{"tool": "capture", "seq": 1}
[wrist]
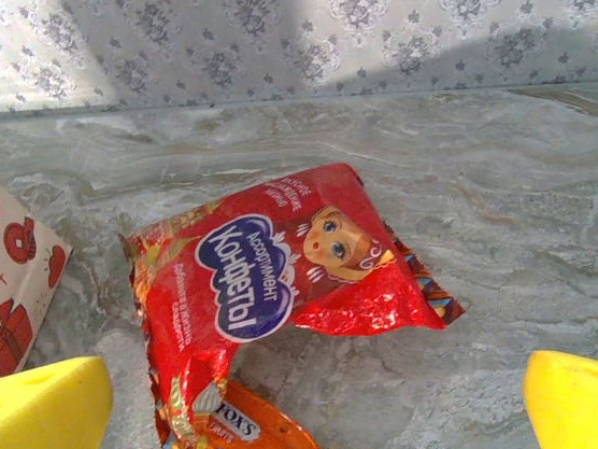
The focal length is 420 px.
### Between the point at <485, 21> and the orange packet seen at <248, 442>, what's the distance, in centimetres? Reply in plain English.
A string stretched from the point at <485, 21> to the orange packet seen at <248, 442> would measure 46.0 cm.

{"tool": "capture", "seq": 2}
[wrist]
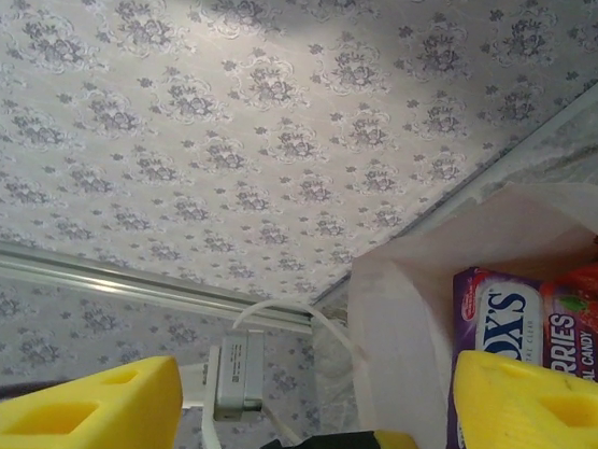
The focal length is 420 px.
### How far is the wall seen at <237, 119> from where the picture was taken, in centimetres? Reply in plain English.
The wall seen at <237, 119> lies at roughly 46.7 cm from the camera.

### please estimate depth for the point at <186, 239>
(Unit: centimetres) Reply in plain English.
Judging by eye, the point at <186, 239> is 64.0 cm from the camera.

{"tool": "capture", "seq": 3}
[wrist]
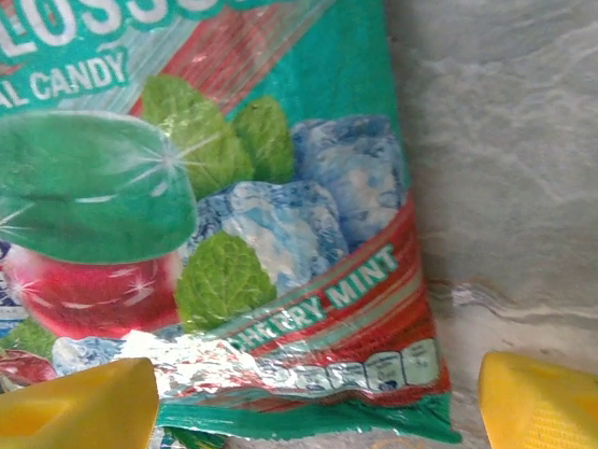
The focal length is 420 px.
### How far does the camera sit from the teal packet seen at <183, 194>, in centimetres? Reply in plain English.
From the viewpoint of this photo, the teal packet seen at <183, 194> is 7.7 cm away.

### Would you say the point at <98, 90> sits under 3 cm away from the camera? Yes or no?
No

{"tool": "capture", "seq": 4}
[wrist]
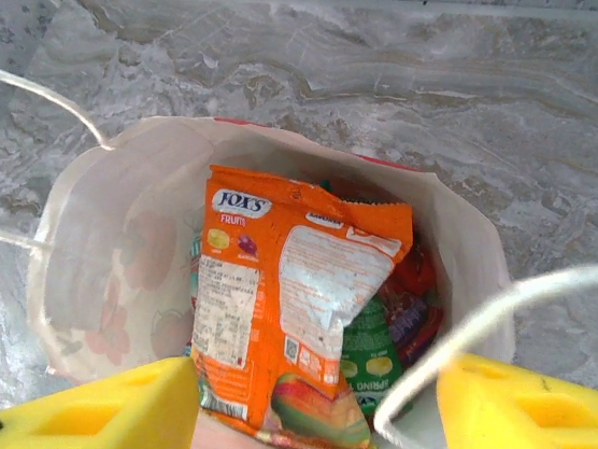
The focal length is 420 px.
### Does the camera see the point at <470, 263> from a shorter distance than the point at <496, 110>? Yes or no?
Yes

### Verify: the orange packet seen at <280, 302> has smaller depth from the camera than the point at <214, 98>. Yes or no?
Yes

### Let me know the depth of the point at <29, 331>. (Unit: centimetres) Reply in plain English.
The point at <29, 331> has a depth from the camera of 53.3 cm.

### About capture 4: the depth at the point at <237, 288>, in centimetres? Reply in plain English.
Judging by eye, the point at <237, 288> is 24.8 cm from the camera.

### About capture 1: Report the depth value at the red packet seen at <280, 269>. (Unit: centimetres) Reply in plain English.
The red packet seen at <280, 269> lies at roughly 27.7 cm from the camera.

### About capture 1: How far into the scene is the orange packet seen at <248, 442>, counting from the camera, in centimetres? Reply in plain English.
The camera is separated from the orange packet seen at <248, 442> by 28.2 cm.

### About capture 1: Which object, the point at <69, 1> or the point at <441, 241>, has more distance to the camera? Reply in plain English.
Between the point at <69, 1> and the point at <441, 241>, the object deeper in the scene is the point at <69, 1>.

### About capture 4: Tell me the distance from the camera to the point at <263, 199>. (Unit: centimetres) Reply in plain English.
The z-distance from the camera to the point at <263, 199> is 24.5 cm.

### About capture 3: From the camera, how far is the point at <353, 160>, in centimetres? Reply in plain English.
The distance from the camera to the point at <353, 160> is 7.4 cm.

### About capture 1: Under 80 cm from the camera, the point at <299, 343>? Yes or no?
Yes

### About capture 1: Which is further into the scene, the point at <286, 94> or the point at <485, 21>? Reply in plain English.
When the point at <286, 94> and the point at <485, 21> are compared by camera distance, the farther is the point at <286, 94>.

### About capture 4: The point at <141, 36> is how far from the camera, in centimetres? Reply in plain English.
From the lens, the point at <141, 36> is about 62.7 cm away.

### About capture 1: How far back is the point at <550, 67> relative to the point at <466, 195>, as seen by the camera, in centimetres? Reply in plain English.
The distance from the camera to the point at <550, 67> exceeds that to the point at <466, 195> by 7.8 cm.

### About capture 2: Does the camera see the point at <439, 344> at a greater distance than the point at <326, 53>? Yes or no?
No

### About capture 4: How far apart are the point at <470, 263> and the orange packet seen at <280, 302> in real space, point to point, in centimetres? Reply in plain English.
In the real scene, the point at <470, 263> and the orange packet seen at <280, 302> are separated by 10.0 cm, point to point.

